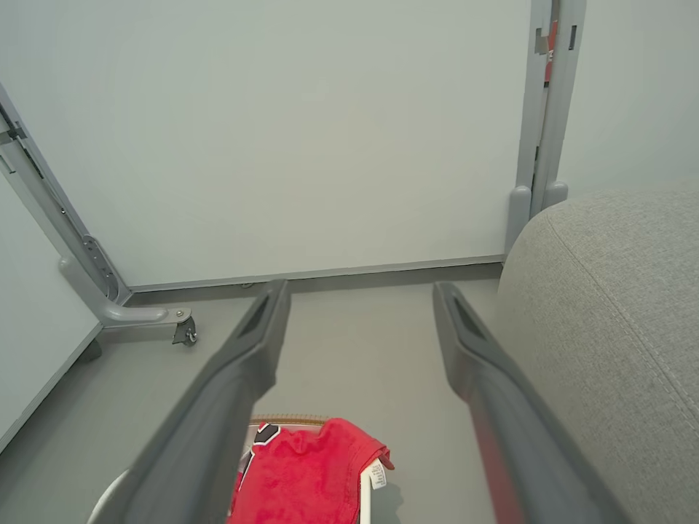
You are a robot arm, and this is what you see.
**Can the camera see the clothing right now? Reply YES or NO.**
YES.

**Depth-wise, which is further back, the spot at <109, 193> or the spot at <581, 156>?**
spot at <109, 193>

